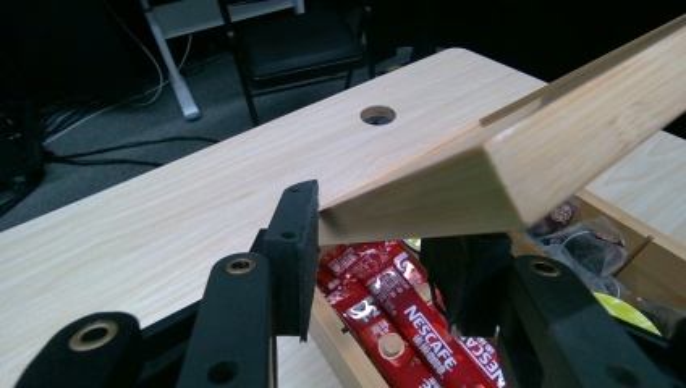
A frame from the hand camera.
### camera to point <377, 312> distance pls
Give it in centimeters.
~21.4 cm

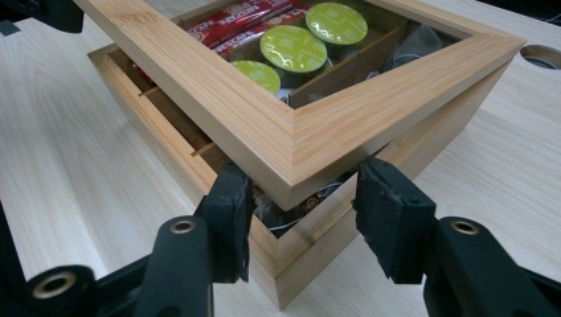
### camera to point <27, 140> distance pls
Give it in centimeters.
~27.2 cm

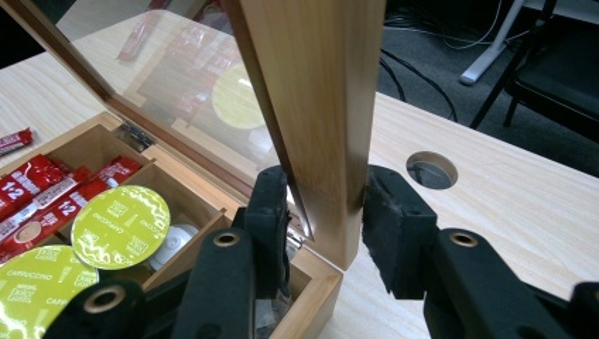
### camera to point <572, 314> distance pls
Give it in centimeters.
~5.6 cm

